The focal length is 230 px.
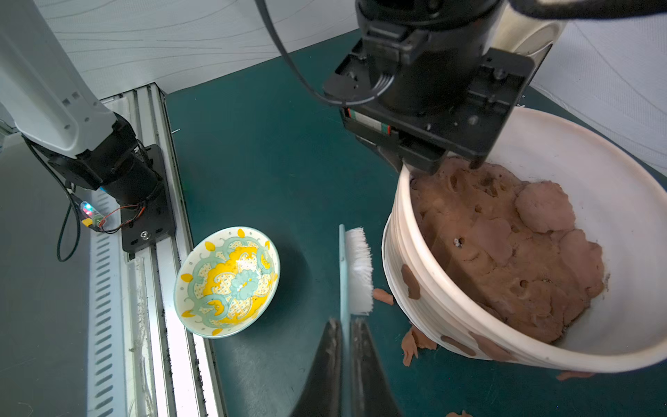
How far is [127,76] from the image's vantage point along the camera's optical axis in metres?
0.53

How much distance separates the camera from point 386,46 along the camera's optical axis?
10.5 centimetres

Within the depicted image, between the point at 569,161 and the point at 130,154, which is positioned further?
the point at 130,154

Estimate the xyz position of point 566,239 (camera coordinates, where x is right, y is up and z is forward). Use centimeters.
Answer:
(21.6, -3.1, 22.0)

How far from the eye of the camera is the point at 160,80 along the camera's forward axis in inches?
21.93

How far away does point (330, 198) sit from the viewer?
15.66 inches

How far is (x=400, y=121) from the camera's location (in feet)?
0.45

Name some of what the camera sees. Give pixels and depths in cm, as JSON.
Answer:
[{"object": "dried mud", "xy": [411, 281], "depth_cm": 19.3}, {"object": "brush", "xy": [357, 271], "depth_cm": 10.3}]

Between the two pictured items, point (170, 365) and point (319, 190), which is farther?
point (319, 190)

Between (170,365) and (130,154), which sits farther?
(130,154)

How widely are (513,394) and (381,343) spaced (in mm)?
150

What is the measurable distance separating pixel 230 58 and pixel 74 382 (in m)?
0.62

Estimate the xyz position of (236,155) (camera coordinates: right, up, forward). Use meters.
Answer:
(-0.194, 0.090, 0.453)

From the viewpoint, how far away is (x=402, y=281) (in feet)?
0.70

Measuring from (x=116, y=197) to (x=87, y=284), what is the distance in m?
0.12

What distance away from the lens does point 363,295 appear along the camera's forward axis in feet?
0.32

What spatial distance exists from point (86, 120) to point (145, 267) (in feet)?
0.64

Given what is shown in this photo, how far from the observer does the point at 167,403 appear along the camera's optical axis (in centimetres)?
26.5
